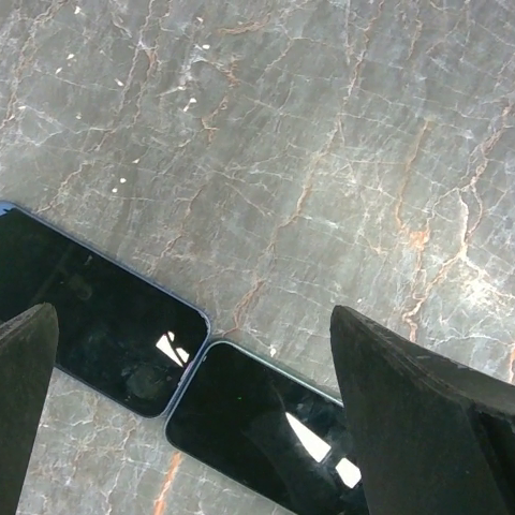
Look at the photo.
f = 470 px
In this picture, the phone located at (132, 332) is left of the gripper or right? left
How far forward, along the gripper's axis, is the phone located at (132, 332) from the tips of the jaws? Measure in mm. approx. 58 mm
